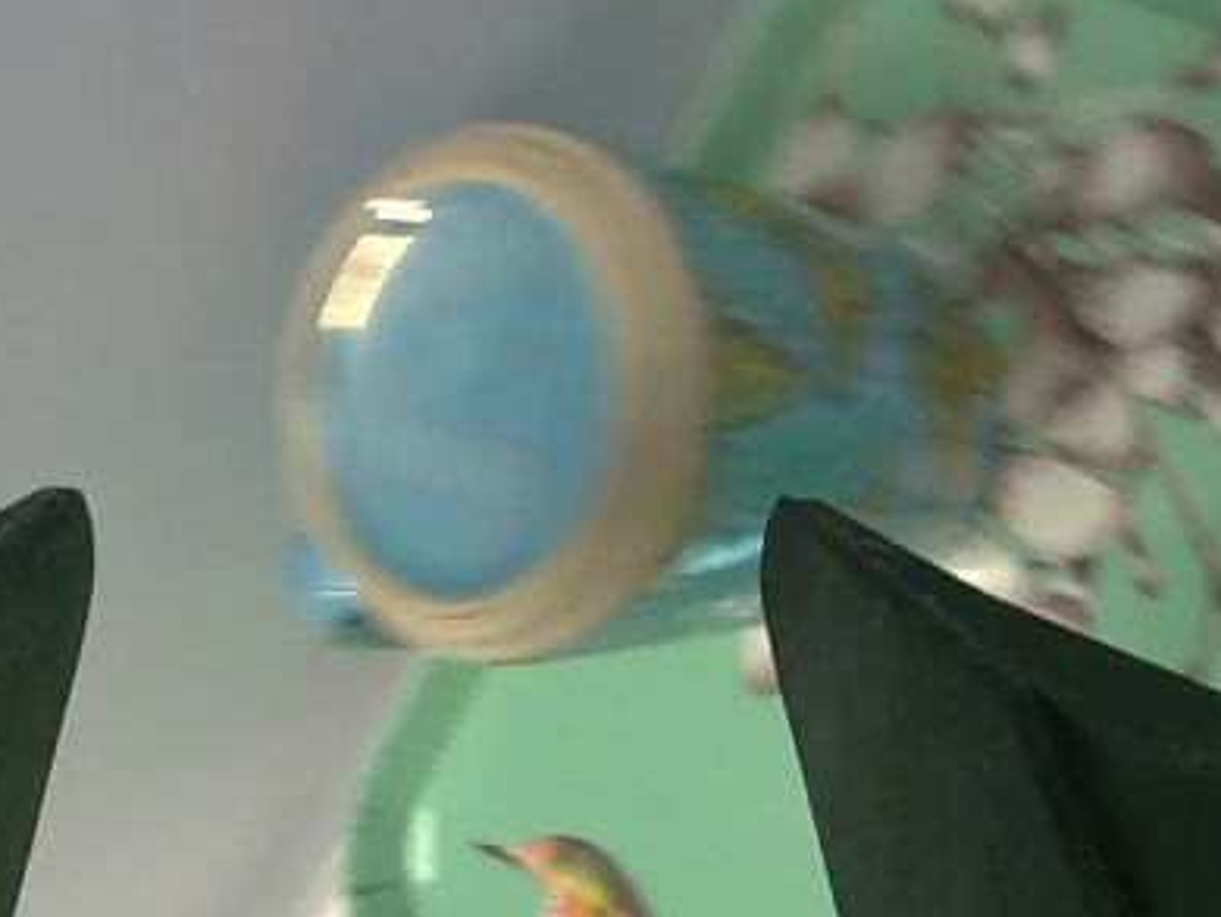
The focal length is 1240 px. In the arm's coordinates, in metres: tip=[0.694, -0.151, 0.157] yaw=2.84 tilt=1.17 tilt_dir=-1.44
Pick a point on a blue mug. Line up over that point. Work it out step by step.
Blue mug: pixel (565, 367)
Spot straight below the gripper: (574, 520)
Error right in the image ≈ 0.000 m
Error up in the image ≈ 0.021 m
Image right, in the arm's axes = (cos(yaw), sin(yaw)) = (cos(2.84), sin(2.84)) = (-0.955, 0.297)
Image up, in the arm's axes = (-sin(yaw), cos(yaw)) = (-0.297, -0.955)
Move = error right · image right + error up · image up = 0.000 · (-0.955, 0.297) + 0.021 · (-0.297, -0.955) = (-0.006, -0.020) m
New position = tip + move = (0.694, -0.151) + (-0.006, -0.020) = (0.688, -0.171) m
Length of the move = √((-0.006)² + (-0.020)²) = 0.021 m
Lined up to begin with (within 0.02 m)? 0.021 ≥ 0.02, so no
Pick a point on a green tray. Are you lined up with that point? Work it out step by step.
Green tray: pixel (1163, 136)
Spot straight below the gripper: (574, 520)
Error right in the image ≈ 0.049 m
Error up in the image ≈ 0.070 m
Image right, in the arm's axes = (cos(yaw), sin(yaw)) = (cos(2.84), sin(2.84)) = (-0.955, 0.297)
Image up, in the arm's axes = (-sin(yaw), cos(yaw)) = (-0.297, -0.955)
Move = error right · image right + error up · image up = 0.049 · (-0.955, 0.297) + 0.070 · (-0.297, -0.955) = (-0.068, -0.052) m
New position = tip + move = (0.694, -0.151) + (-0.068, -0.052) = (0.626, -0.203) m
Length of the move = √((-0.068)² + (-0.052)²) = 0.086 m
Lined up (within 0.02 m)? 0.086 ≥ 0.02, so no
